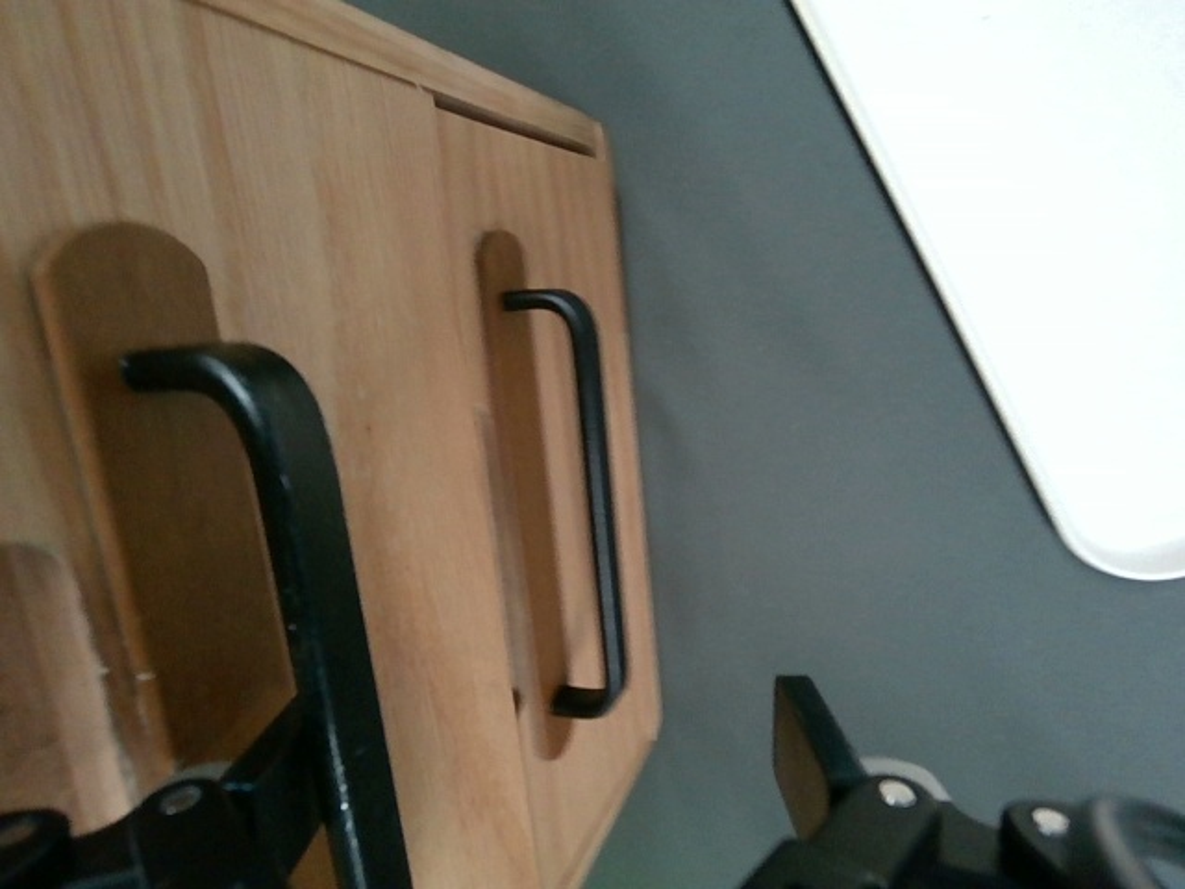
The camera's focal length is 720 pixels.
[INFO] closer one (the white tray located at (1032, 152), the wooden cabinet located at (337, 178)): The wooden cabinet.
